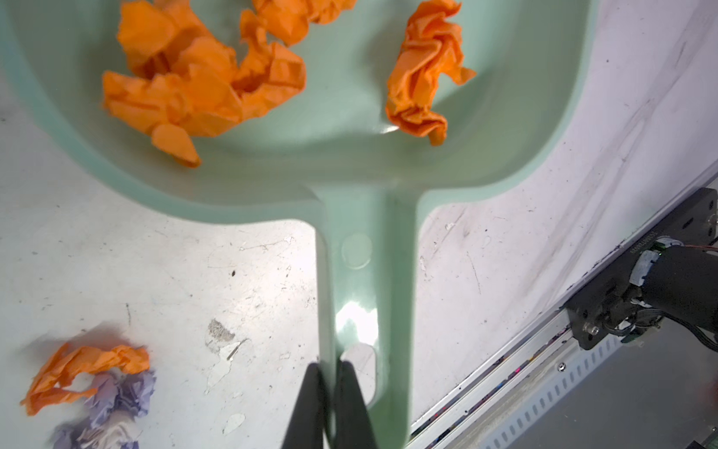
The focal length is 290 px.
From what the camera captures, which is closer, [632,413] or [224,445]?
[224,445]

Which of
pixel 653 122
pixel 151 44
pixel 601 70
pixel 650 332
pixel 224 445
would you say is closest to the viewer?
pixel 151 44

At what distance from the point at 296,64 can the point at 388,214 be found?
46mm

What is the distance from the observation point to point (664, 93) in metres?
0.276

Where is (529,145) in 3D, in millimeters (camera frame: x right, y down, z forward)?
(52, -23, 95)

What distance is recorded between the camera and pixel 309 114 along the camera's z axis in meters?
0.094

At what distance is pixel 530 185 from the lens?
0.808 feet

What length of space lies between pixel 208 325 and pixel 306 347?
69 mm

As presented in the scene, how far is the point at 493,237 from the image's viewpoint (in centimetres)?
24.7

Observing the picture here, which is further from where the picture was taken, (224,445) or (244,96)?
(224,445)

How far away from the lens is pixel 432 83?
0.299ft

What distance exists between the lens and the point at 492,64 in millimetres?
110

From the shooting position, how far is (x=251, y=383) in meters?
0.198

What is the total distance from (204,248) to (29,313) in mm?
89

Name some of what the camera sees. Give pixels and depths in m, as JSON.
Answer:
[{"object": "dustpan", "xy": [341, 106], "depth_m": 0.097}]

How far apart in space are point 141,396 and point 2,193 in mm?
117

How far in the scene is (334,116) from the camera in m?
0.097

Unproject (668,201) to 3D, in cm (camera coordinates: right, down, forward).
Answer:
(31.2, -2.3, 32.9)
